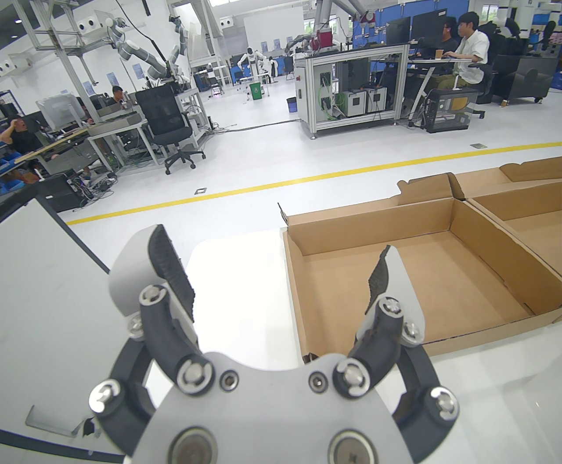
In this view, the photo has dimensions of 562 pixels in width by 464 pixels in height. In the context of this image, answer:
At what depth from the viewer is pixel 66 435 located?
1.129 feet

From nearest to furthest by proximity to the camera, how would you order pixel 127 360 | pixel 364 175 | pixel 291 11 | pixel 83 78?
pixel 127 360 < pixel 364 175 < pixel 83 78 < pixel 291 11

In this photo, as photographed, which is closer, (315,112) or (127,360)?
(127,360)

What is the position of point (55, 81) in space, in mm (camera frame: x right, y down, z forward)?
(-3771, -2653, 3197)

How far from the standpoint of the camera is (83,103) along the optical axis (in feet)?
11.421

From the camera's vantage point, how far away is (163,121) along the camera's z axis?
2.918 meters

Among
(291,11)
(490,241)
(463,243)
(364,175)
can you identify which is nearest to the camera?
(490,241)

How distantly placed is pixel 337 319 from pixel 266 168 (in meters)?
2.437

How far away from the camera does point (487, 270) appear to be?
0.310 m

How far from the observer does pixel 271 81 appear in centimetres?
594.8

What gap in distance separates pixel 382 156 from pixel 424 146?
0.539 metres

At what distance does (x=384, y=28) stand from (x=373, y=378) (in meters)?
4.371

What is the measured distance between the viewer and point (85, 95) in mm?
3234

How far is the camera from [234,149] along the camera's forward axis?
10.795 ft

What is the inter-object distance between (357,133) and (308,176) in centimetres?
128.0

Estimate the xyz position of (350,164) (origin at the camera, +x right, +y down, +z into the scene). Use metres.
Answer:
(0.824, -0.762, 2.243)

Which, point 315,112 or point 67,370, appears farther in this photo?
point 315,112

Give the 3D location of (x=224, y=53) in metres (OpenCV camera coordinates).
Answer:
(-1.370, -4.971, 5.509)

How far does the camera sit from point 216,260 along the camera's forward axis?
0.453m

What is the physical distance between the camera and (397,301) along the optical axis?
82mm

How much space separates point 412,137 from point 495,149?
855mm

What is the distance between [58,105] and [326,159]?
4.131m

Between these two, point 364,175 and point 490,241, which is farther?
point 364,175
